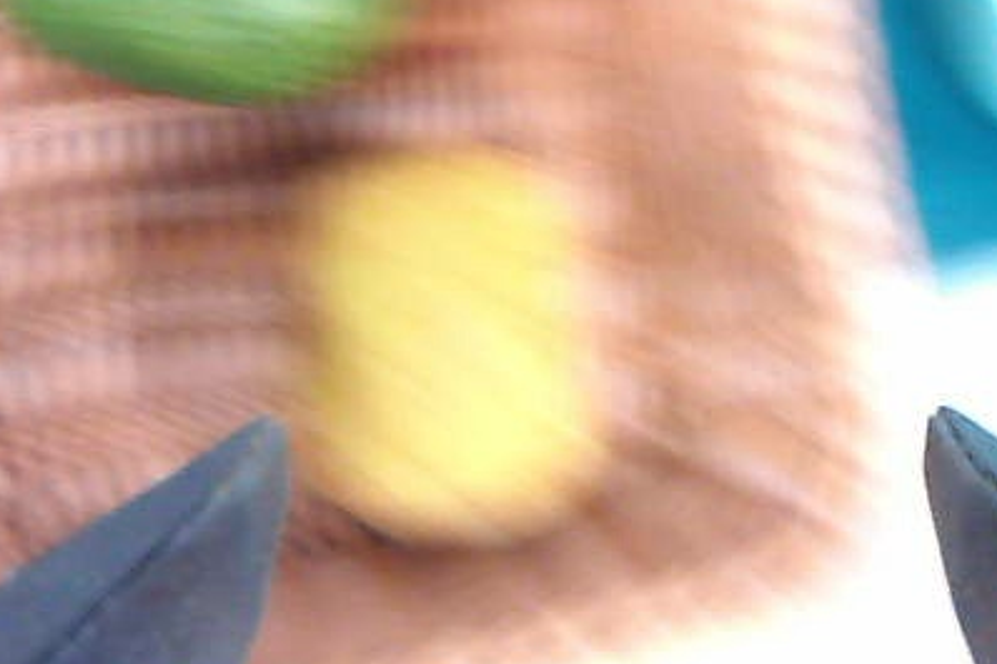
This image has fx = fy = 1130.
forward reach from the gripper tips to the wicker basket located at [43, 306] (inches): 3.9
the wicker basket located at [43, 306] offset left or right of the jaws (inches): left: 4.5
the dull yellow-brown oval fruit located at [449, 409] axial distance ahead of gripper (inches): 2.6
the dull yellow-brown oval fruit located at [449, 409] horizontal side vs hand: left
